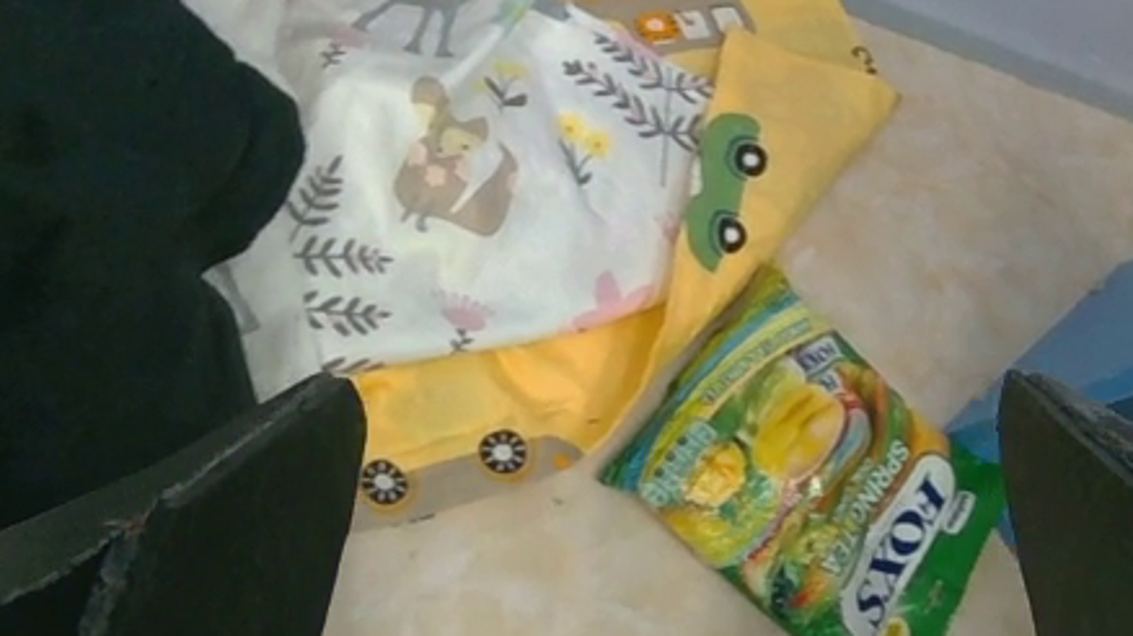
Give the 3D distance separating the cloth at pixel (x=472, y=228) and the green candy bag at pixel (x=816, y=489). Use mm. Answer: 185 millimetres
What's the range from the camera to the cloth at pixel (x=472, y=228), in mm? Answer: 453 millimetres
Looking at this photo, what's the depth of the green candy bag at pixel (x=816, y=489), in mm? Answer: 484 millimetres
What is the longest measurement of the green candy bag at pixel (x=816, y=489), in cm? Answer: 16.9 centimetres
